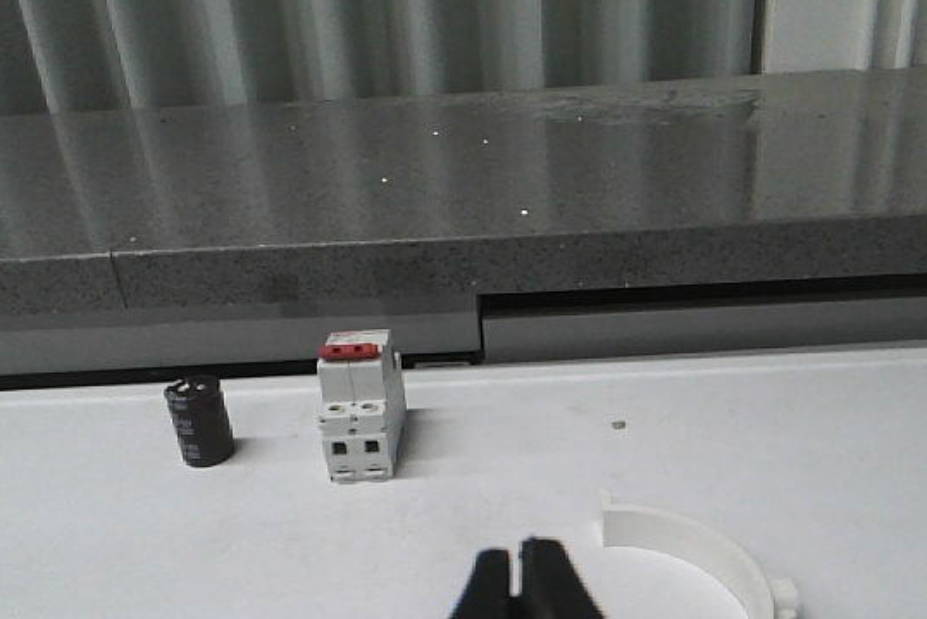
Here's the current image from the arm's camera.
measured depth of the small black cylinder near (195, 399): 48 cm
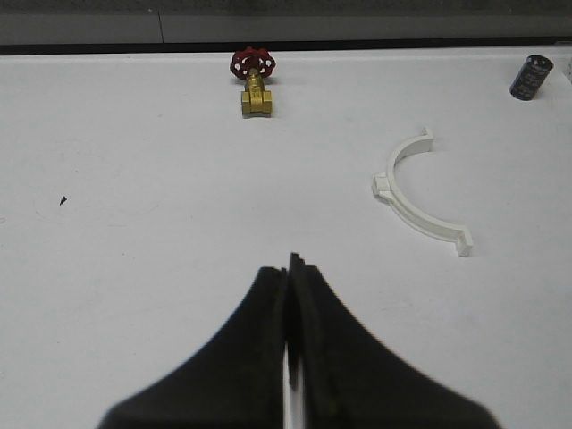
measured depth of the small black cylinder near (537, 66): 51 cm
